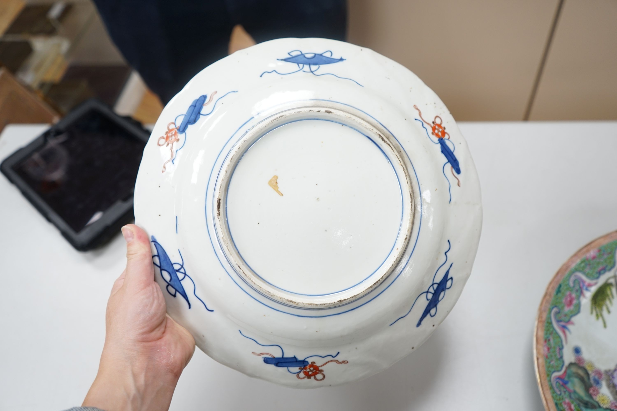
[request] Along the viewing direction, how far away is the japanese imari dish near (310, 210)? Answer in a sentence.
[reply] Measured from the camera, the japanese imari dish near (310, 210) is 431 mm away.
[request] From where this photo was taken, how far away is the tablet screen? Answer in a sentence.
[reply] Looking through the camera, the tablet screen is about 783 mm away.
[request] what is distance of point (213, 24) to the camera
Answer in a sentence.
[reply] From the viewpoint of this photo, point (213, 24) is 865 mm away.
[request] Checking: how far is point (496, 254) from my camera right now? Tell me briefly.
[reply] The distance between the lens and point (496, 254) is 691 mm.
[request] How far away does point (407, 286) sit from the point where this was shot? Tell me briefly.
[reply] Point (407, 286) has a depth from the camera of 448 mm.
[request] Depth of point (84, 127) from the viewer? Tell me briefly.
[reply] The depth at point (84, 127) is 808 mm.
